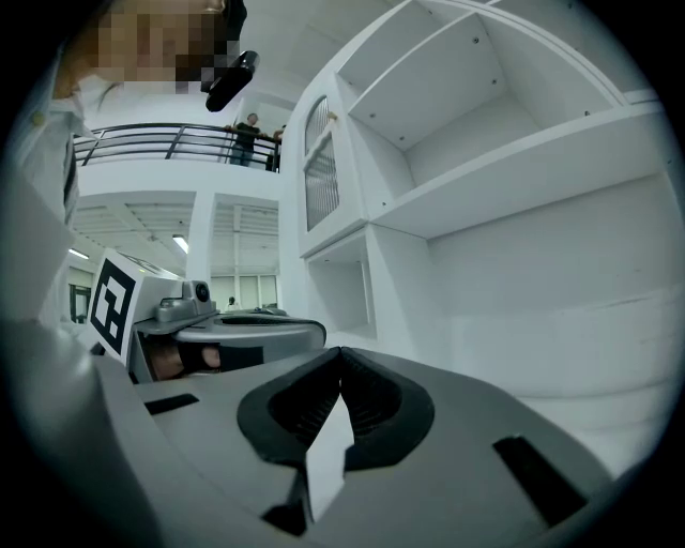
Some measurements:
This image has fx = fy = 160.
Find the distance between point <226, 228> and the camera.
234.5 cm
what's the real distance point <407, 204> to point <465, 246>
23.4 cm
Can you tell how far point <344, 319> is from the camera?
52.6 cm
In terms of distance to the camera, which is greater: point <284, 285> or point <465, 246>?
point <284, 285>
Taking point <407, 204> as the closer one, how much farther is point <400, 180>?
16.5 cm
